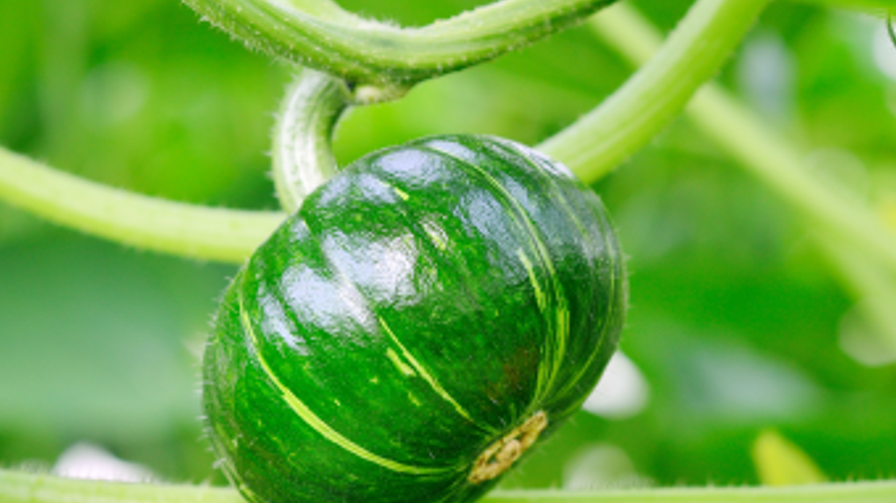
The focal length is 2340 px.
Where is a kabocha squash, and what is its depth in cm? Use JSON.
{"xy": [409, 335], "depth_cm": 64.5}
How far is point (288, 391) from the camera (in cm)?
64.5
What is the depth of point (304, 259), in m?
0.649
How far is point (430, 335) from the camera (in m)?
0.646
